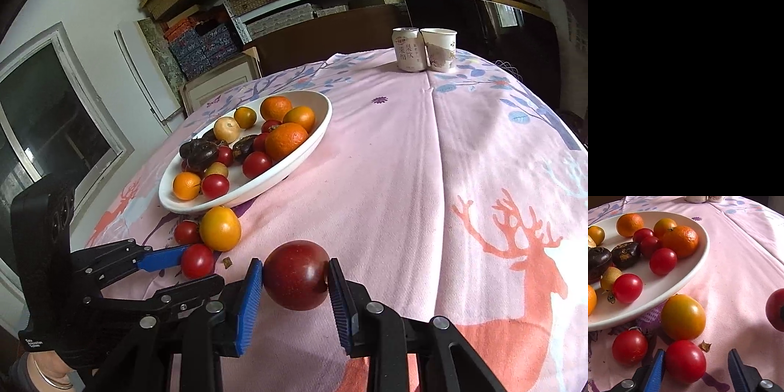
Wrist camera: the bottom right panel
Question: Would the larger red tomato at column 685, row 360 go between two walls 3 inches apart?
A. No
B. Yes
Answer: B. Yes

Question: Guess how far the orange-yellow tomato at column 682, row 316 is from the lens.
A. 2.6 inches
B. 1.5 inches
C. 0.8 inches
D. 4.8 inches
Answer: D. 4.8 inches

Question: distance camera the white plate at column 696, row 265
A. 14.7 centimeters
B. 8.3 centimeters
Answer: A. 14.7 centimeters

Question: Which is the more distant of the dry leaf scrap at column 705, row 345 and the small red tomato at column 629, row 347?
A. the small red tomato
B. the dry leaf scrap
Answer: B. the dry leaf scrap

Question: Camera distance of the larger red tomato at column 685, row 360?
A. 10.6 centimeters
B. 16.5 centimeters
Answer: A. 10.6 centimeters

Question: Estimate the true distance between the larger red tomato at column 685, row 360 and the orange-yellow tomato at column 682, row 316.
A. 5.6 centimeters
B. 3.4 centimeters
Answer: B. 3.4 centimeters

